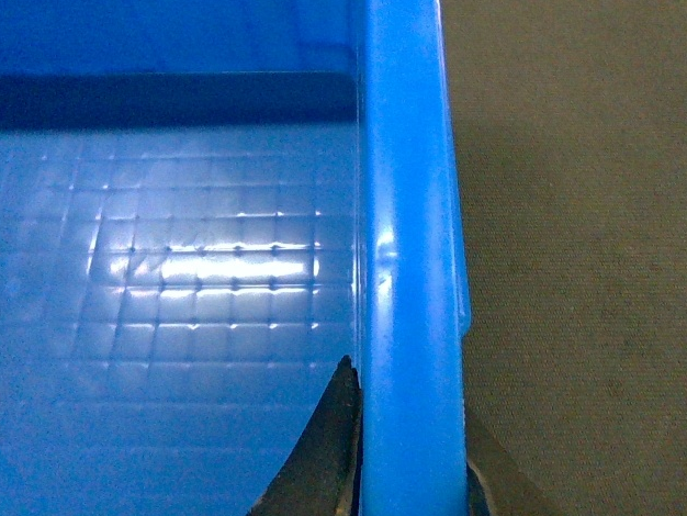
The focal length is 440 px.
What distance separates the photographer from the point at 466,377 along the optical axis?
233mm

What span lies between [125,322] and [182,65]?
16.2cm

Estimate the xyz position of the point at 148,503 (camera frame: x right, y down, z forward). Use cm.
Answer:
(-9.4, 11.9, 21.0)

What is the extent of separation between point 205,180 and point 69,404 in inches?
5.55

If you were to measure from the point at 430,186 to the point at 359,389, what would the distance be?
3.7 cm

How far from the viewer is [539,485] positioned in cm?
21.3

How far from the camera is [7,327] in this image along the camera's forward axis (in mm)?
243

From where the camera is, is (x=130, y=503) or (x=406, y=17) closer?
(x=406, y=17)

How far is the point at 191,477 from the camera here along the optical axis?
212 mm

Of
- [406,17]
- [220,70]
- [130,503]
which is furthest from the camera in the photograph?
[220,70]

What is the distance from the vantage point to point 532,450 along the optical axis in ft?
0.72

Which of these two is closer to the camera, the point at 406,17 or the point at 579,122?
the point at 406,17

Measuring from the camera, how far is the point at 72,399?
0.743ft

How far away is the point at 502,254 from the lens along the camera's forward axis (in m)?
0.26

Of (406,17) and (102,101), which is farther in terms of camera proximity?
(102,101)

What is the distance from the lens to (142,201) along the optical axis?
26.2 cm

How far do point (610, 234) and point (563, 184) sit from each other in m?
0.04

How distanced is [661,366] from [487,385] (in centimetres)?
9.7

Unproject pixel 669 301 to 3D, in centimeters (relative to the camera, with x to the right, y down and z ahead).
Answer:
(18.7, 2.5, 24.7)

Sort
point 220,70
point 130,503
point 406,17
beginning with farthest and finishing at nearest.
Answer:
point 220,70, point 130,503, point 406,17

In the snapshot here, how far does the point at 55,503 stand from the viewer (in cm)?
21.2

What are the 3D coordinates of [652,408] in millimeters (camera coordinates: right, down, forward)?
(163, 80, 227)

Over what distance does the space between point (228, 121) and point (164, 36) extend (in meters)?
0.06
